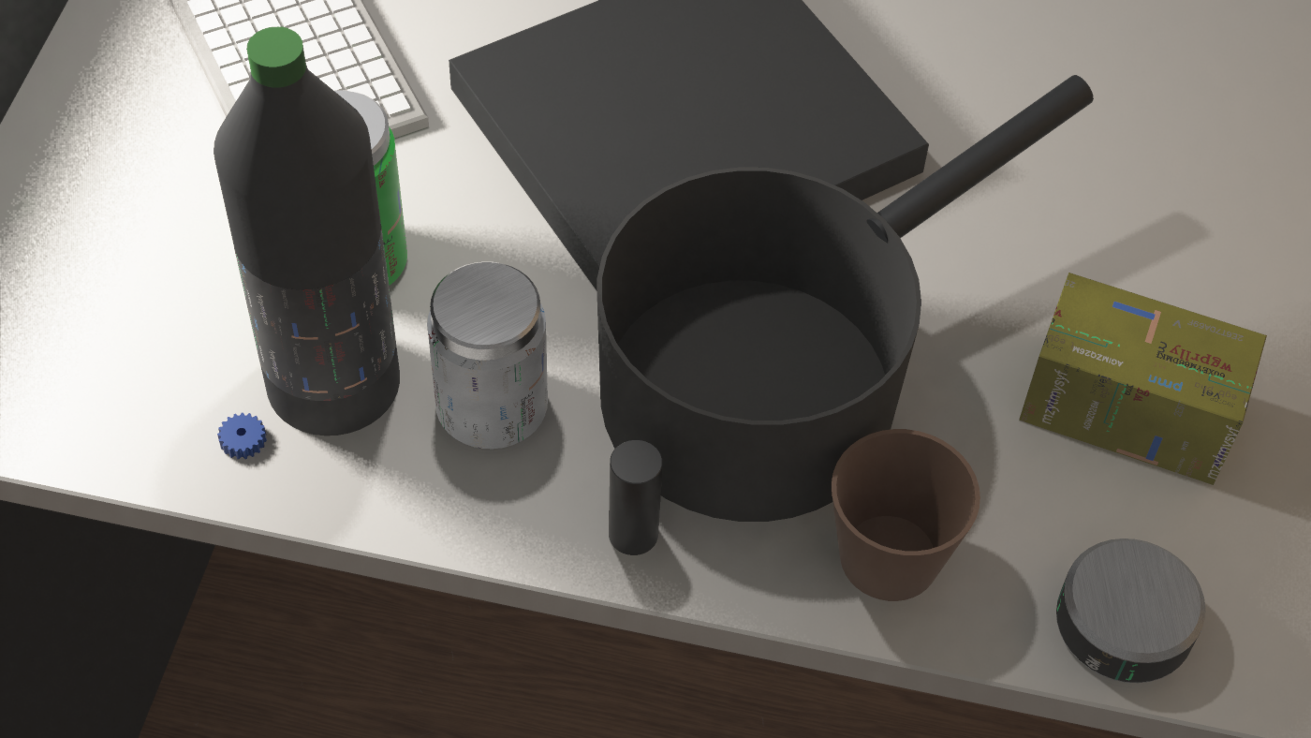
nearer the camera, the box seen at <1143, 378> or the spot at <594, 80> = the box seen at <1143, 378>
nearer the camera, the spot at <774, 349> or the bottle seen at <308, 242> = the bottle seen at <308, 242>
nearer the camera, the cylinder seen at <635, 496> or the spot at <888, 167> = the cylinder seen at <635, 496>
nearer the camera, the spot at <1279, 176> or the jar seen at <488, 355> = the jar seen at <488, 355>
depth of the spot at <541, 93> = 4.7 feet
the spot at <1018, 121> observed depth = 4.3 feet
